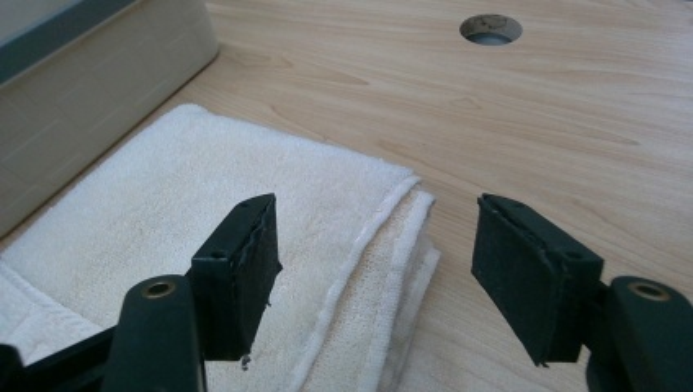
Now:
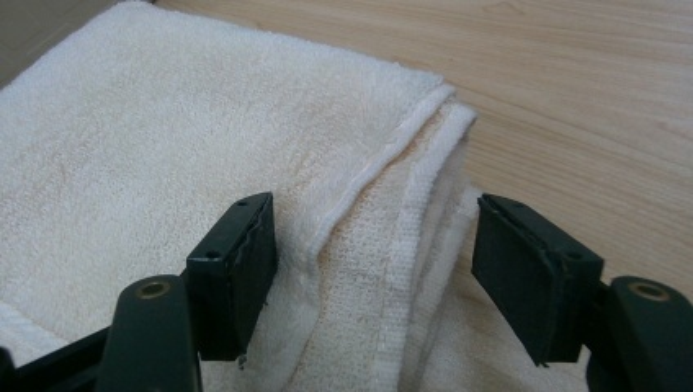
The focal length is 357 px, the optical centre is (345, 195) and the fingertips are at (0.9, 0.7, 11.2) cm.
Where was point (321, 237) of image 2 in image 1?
[335, 286]
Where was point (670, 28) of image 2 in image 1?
[587, 125]
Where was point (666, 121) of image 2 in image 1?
[580, 199]
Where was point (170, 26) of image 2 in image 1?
[219, 130]
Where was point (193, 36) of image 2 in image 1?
[236, 138]
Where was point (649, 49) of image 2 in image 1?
[571, 142]
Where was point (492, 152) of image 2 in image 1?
[453, 220]
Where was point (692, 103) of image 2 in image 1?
[598, 186]
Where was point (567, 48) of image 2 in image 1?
[512, 137]
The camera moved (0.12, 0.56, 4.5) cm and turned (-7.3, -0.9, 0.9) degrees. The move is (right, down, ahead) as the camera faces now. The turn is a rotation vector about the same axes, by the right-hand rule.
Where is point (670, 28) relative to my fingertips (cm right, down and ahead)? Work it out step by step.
Same point in image 1: (587, 125)
Lens distortion: small
With the camera's turn undone = (587, 125) rotated by (7.3, 0.9, -0.9) degrees = (602, 71)
Parallax in x = 602 - 670 = -68 px
Pixels from centre = 602 - 345 = 257 px
Depth = (focal length * move right - pixels from centre * move ahead) / parallax = (357 * 0.12 - 257 * 4.5) / (-68) = (42.84 - 1156.5) / (-68) = -1113.66 / (-68) = 16.4 cm
Right of the camera = (x - centre x) * depth / focal length = (670 - 345) * 16.4 / 357 = 14.9 cm
Down from the camera = (y - centre y) * depth / focal length = (28 - 195) * 16.4 / 357 = -7.7 cm
Offset = (right, down, depth) - fingertips = (14.9, -7.7, 16.4) - (0.9, 0.7, 11.2) = (14.0, -8.4, 5.2) cm
Would the fingertips close on that exact spot? no
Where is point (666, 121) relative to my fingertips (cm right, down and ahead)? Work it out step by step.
Same point in image 1: (580, 199)
Lens distortion: small
With the camera's turn undone = (580, 199) rotated by (7.3, 0.9, -0.9) degrees = (590, 149)
Parallax in x = 590 - 666 = -76 px
Pixels from centre = 590 - 345 = 245 px
Depth = (focal length * move right - pixels from centre * move ahead) / parallax = (357 * 0.12 - 245 * 4.5) / (-76) = (42.84 - 1102.5) / (-76) = -1059.66 / (-76) = 13.9 cm
Right of the camera = (x - centre x) * depth / focal length = (666 - 345) * 13.9 / 357 = 12.5 cm
Down from the camera = (y - centre y) * depth / focal length = (121 - 195) * 13.9 / 357 = -2.9 cm
Offset = (right, down, depth) - fingertips = (12.5, -2.9, 13.9) - (0.9, 0.7, 11.2) = (11.6, -3.6, 2.7) cm
Would the fingertips close on that exact spot? no
